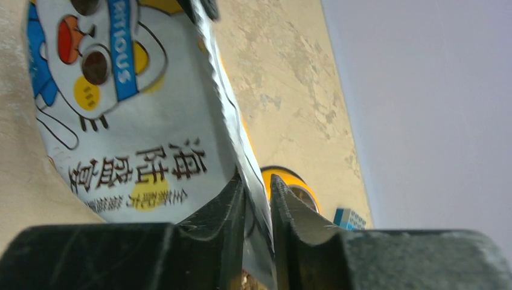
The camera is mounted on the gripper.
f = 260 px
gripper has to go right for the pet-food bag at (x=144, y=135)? nope
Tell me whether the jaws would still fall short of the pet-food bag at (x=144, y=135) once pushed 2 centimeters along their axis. yep
